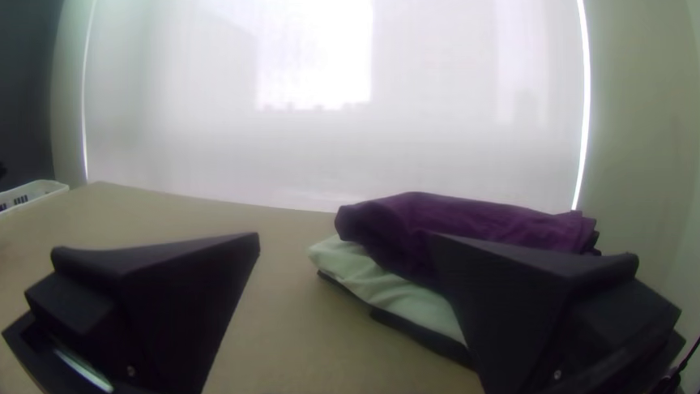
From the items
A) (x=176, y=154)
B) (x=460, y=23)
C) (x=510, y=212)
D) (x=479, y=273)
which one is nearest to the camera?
(x=479, y=273)

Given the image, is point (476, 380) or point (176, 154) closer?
point (476, 380)

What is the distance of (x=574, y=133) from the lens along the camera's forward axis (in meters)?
0.569

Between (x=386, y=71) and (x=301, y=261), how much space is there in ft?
1.529

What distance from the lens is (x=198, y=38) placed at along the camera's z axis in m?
0.619

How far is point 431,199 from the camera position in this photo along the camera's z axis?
1.054ft

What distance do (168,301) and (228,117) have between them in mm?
724

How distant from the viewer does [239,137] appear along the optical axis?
2.259 ft

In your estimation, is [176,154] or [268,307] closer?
[268,307]

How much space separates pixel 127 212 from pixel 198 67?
17.62 inches

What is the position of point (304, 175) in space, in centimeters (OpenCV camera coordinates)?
(-11.5, -5.3, 69.4)

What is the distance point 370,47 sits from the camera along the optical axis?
58.7 cm

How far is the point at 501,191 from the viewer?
2.113 ft

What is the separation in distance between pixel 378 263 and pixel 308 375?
13.8 centimetres

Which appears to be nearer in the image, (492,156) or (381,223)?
(381,223)

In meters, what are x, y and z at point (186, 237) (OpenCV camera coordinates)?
(-0.265, 0.073, 0.397)

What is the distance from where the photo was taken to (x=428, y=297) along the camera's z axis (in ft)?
0.812

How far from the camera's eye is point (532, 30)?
0.510 metres

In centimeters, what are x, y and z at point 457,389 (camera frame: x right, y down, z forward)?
(8.9, 16.5, 18.1)

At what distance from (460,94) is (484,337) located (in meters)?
0.635

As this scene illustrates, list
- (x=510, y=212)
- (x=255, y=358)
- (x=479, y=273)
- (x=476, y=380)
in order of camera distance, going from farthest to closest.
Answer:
(x=510, y=212)
(x=255, y=358)
(x=476, y=380)
(x=479, y=273)

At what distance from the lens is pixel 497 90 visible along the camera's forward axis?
1.887 ft

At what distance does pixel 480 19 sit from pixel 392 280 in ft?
2.102
